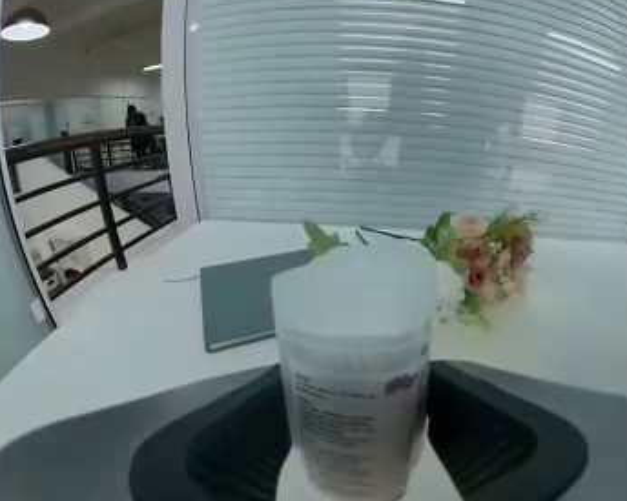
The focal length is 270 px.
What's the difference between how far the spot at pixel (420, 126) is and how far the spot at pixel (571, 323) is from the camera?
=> 20.3 centimetres
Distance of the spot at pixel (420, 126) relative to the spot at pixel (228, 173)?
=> 38.2 centimetres
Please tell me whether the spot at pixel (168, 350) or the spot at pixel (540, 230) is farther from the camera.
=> The spot at pixel (540, 230)
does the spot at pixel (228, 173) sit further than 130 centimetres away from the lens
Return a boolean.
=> False
